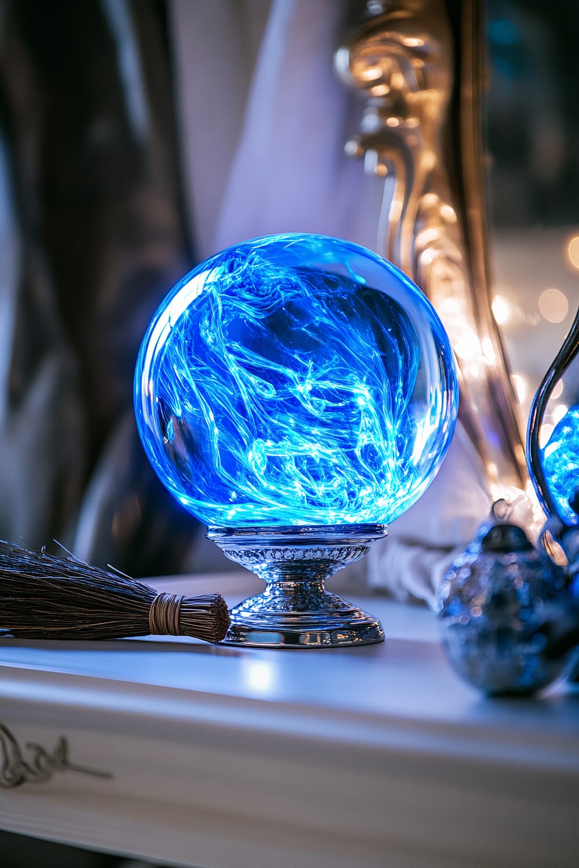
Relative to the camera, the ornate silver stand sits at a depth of 60.9 cm.
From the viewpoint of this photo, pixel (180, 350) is 58.3 cm away.
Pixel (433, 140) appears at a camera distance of 75.5 cm.
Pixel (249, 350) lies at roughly 56.4 cm from the camera.
